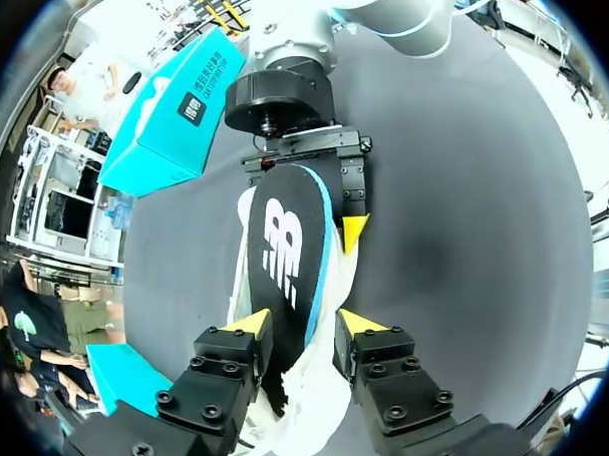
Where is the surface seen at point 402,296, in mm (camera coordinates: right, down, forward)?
(96, 67, 184)

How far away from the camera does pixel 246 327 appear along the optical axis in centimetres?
9.0

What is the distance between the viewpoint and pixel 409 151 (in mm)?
213

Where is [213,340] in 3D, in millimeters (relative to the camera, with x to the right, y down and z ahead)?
(-38, 46, 73)

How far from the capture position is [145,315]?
33.3 cm

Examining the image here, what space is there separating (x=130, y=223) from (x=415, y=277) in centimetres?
63.4

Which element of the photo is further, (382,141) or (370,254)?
(382,141)

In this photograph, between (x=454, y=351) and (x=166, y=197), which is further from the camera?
(x=166, y=197)

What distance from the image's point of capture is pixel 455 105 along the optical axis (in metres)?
0.199

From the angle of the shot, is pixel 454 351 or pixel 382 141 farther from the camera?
pixel 382 141

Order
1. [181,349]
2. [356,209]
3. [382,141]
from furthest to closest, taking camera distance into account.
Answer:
[181,349]
[382,141]
[356,209]

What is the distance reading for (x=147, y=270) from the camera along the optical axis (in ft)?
1.156

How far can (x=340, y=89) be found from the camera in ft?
0.888

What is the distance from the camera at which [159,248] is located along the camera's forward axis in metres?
0.347

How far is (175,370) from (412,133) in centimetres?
53.7

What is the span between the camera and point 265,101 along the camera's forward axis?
11.8cm

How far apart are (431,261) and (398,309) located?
2.28 inches

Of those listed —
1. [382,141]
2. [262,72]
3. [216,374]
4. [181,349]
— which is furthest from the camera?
[181,349]

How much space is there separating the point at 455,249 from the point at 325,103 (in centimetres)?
18.7

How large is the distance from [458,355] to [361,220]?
0.177 meters

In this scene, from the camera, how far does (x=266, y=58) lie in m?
0.156

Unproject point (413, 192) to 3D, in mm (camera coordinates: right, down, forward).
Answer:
(116, -38, 202)

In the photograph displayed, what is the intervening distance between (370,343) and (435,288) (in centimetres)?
14.4
